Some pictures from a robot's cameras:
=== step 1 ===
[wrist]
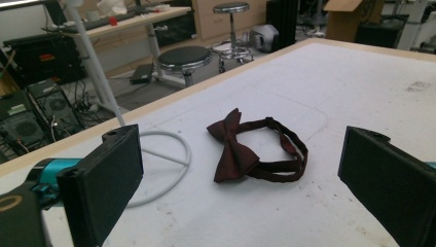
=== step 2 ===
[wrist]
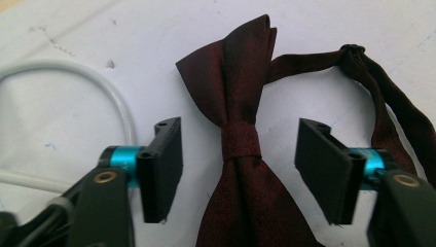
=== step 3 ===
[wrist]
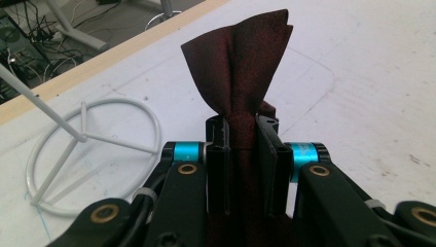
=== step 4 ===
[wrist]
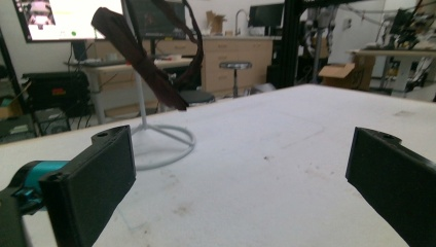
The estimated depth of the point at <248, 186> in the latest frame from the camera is 8.8 inches.
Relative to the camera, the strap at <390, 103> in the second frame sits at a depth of 4.5 inches.
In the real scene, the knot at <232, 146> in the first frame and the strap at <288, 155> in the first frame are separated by 3.0 inches, point to point.
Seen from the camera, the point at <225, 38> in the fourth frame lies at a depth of 118.3 inches.
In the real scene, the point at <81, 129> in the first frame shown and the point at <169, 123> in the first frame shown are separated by 57.0 inches, point to point.
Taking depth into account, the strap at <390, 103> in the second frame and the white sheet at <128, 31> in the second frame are 6.4 inches apart.
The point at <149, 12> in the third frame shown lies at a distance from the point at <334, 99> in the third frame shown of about 71.9 inches.
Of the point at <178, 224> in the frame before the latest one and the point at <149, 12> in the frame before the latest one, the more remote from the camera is the point at <149, 12> in the frame before the latest one.
